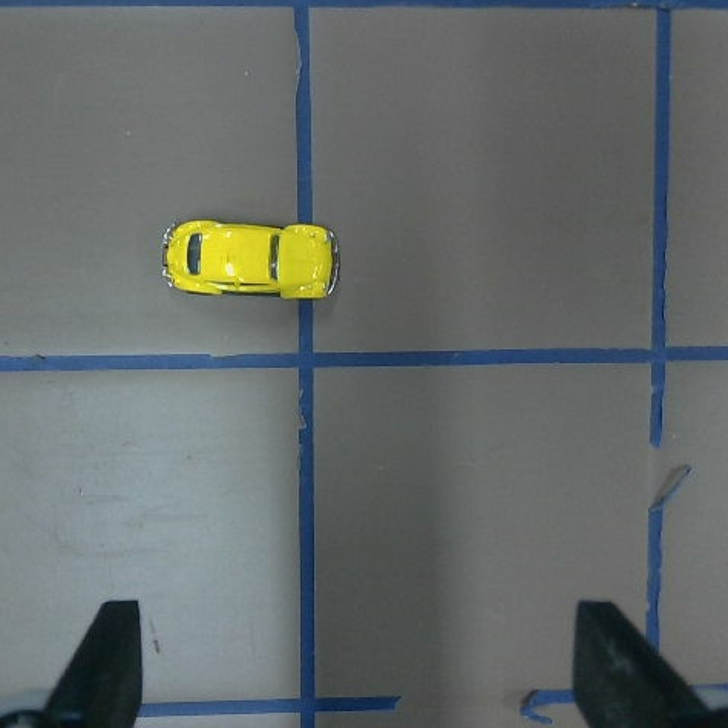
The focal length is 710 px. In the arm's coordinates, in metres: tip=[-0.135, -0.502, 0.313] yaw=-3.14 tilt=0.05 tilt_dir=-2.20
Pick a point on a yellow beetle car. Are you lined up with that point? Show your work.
Yellow beetle car: pixel (290, 261)
Where the gripper would land: (301, 418)
Offset right in the image ~ -0.008 m
Offset up in the image ~ 0.103 m
Image right, in the arm's axes = (cos(yaw), sin(yaw)) = (cos(-3.14), sin(-3.14)) = (-1.000, -0.002)
Image up, in the arm's axes = (-sin(yaw), cos(yaw)) = (0.002, -1.000)
Move = offset right * image right + offset up * image up = -0.008 * (-1.000, -0.002) + 0.103 * (0.002, -1.000) = (0.008, -0.103) m
New position = tip + move = (-0.135, -0.502) + (0.008, -0.103) = (-0.127, -0.605) m
Distance to move = sqrt(0.008**2 + (-0.103)**2) = 0.103 m
Lined up (within 0.02 m)? 0.103 >= 0.02, so no
